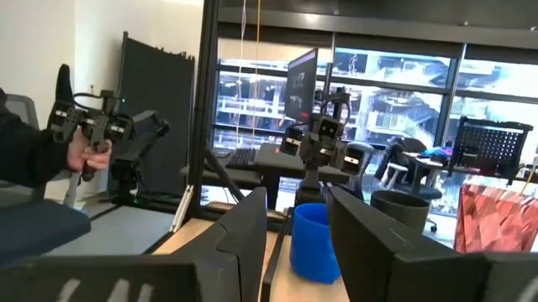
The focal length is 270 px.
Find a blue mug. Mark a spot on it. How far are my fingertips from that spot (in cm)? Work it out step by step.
Where the fingertips would meet: pixel (300, 198), depth ≈ 10.9 cm
Blue mug: pixel (313, 257), depth ≈ 36.2 cm
Forward = object depth - fingertip depth = 36.2 - 10.9 = 25.3 cm
Right of the fingertips ≈ 4.1 cm
Down from the fingertips ≈ 12.2 cm
Total distance = sqrt(forward^2 + right^2 + down^2) = sqrt(25.3^2 + 4.1^2 + 12.2^2) = 28.4 cm
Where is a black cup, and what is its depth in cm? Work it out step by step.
Location: (404, 206)
Opposite edges: (373, 192), (426, 218)
Apparent size = sqrt((426 - 373)^2 + (218 - 192)^2) = 59 px
True size ≈ 7.9 cm
Depth = focal length * true size / apparent size = 270 * 7.9 / 59 = 36.2 cm
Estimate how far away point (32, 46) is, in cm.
238.1
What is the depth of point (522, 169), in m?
2.255
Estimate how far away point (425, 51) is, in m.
3.845
